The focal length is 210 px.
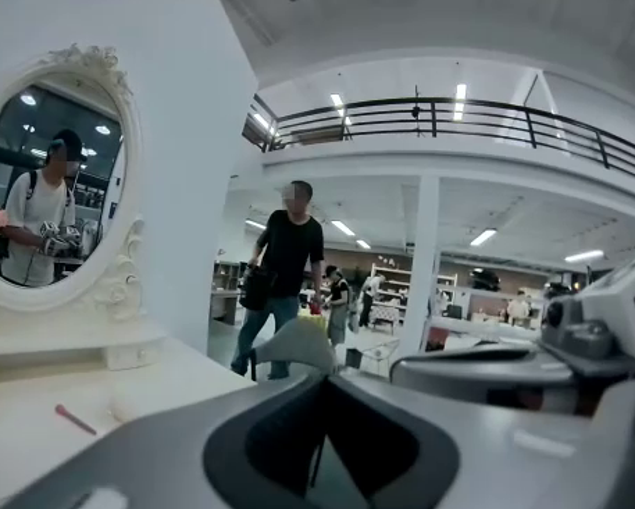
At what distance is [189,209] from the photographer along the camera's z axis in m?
0.735

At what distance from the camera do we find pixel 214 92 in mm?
732

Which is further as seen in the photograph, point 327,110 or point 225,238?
point 225,238

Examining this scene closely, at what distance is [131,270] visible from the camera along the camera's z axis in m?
0.522

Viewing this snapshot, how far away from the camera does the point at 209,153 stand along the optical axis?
78.6 centimetres

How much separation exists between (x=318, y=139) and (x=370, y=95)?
6.375 feet

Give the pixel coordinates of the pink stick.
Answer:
[67, 415]

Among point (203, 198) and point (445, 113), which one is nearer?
point (203, 198)

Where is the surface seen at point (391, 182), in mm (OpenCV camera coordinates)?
(1054, -1042, 2868)

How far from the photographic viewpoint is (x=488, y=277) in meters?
2.182

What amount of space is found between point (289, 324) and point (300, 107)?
15.770ft

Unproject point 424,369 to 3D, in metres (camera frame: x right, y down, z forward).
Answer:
(0.061, 0.064, 0.100)

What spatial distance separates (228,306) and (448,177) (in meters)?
4.305

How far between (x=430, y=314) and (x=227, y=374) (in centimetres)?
231.4

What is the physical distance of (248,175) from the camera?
3594mm

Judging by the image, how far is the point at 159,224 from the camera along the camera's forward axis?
0.613 m

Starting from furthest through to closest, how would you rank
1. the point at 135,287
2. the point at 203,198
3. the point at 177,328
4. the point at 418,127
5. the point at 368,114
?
1. the point at 368,114
2. the point at 418,127
3. the point at 203,198
4. the point at 177,328
5. the point at 135,287

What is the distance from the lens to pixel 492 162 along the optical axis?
6.614 ft
